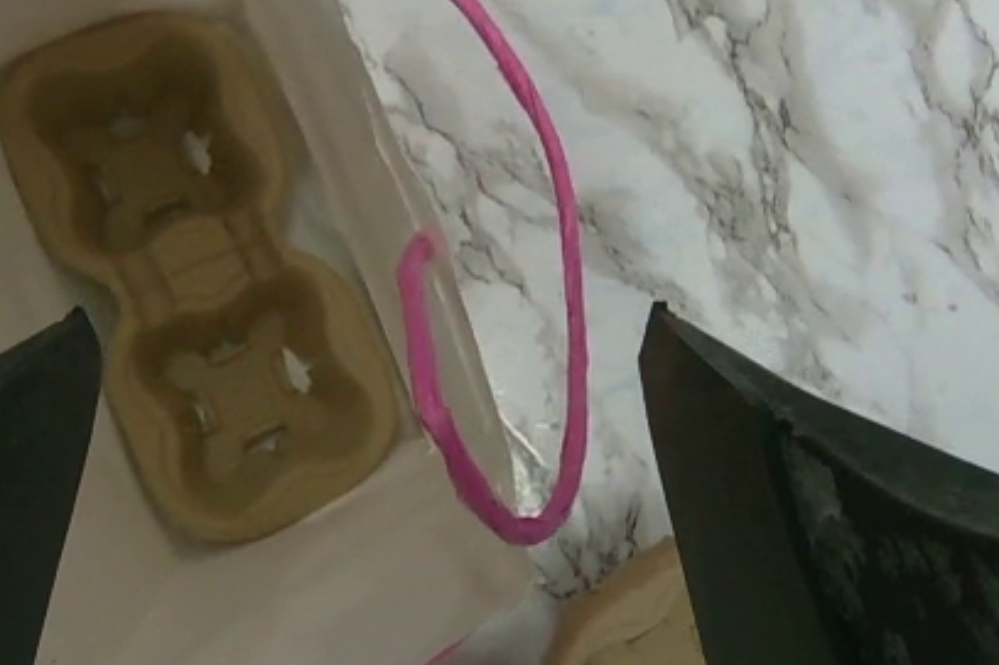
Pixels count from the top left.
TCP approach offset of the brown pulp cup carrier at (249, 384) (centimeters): 13.5
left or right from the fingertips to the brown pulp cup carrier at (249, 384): left
